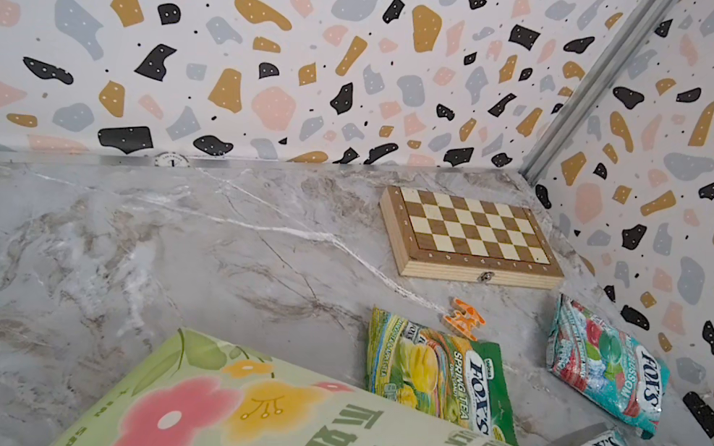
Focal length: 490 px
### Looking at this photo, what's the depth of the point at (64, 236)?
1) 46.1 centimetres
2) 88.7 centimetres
1) 46.1 centimetres

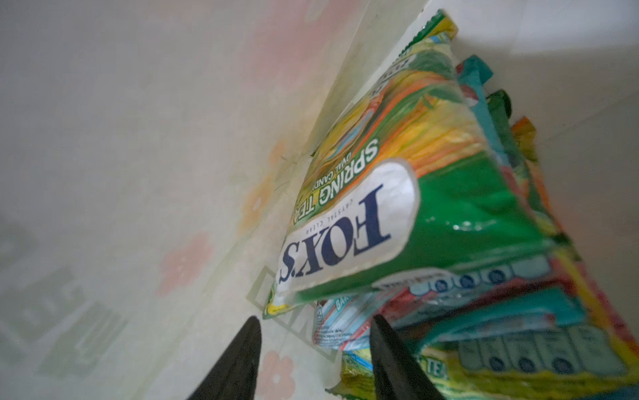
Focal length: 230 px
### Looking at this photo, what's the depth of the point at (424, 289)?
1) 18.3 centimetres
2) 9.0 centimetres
2) 9.0 centimetres

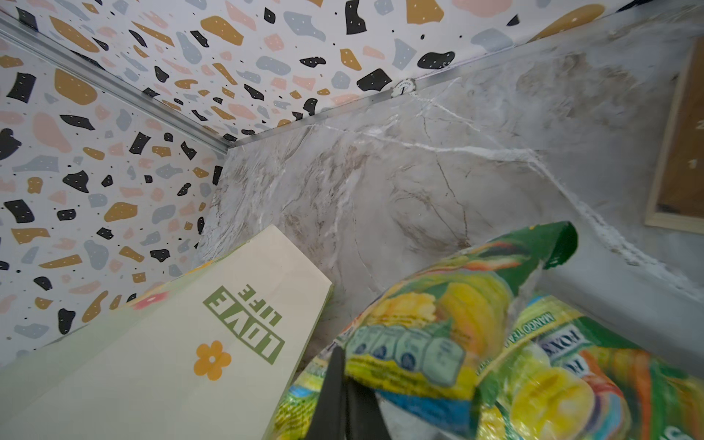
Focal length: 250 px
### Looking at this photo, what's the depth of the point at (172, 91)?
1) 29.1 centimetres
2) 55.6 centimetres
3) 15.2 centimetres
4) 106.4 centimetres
2) 55.6 centimetres

